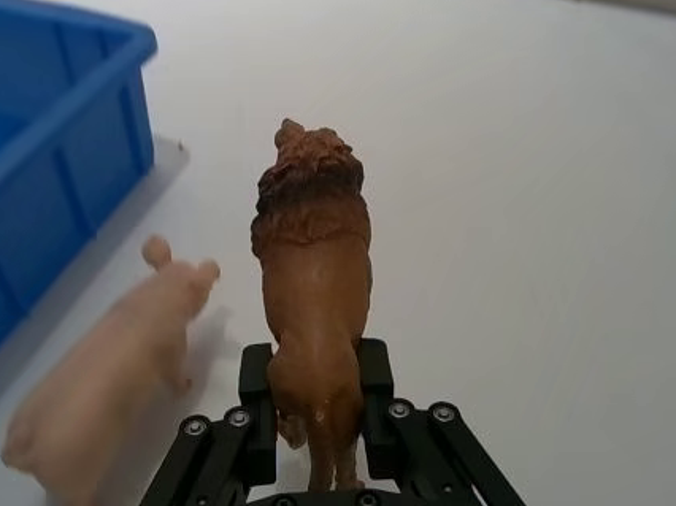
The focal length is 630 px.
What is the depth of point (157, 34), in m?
0.423
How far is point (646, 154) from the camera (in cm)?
33.0
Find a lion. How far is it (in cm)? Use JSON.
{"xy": [310, 251], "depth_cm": 16.1}
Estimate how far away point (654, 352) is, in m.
0.247
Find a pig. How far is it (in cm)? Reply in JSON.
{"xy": [110, 384], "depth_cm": 18.4}
